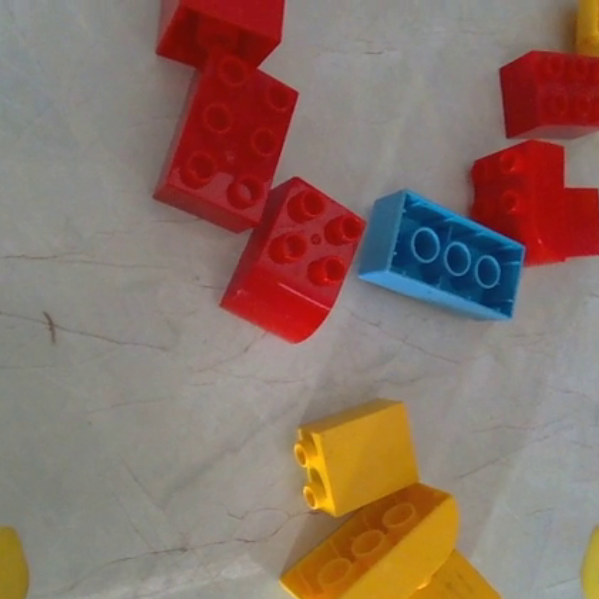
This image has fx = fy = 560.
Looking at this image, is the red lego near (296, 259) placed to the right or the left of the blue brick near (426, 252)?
Left
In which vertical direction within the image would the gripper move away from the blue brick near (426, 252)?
Down
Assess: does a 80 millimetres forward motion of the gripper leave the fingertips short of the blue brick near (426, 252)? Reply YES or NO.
YES
